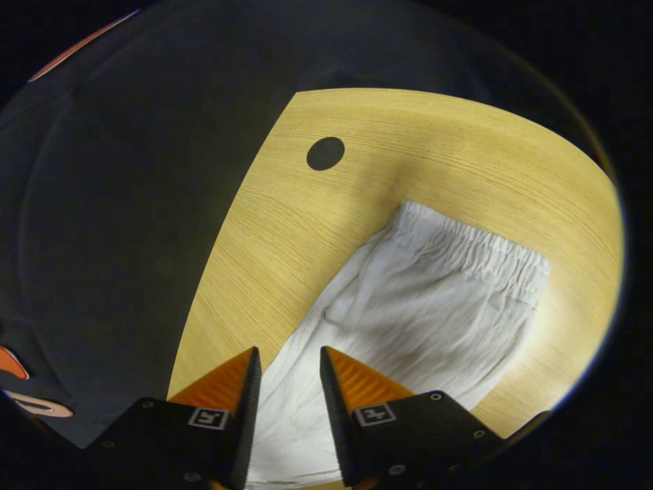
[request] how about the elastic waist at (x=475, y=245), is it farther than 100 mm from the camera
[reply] yes
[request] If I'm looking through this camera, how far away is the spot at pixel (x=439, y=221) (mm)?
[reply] 182
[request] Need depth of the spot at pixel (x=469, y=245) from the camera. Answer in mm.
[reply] 165
